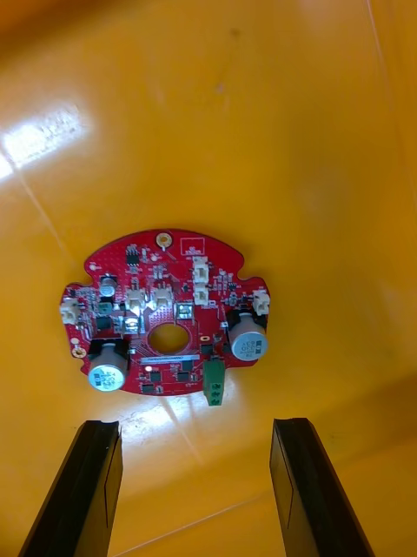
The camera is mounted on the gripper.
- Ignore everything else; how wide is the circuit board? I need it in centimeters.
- Something like 9.0 cm.
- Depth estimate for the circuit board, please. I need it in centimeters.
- The circuit board sits about 15.1 cm away.
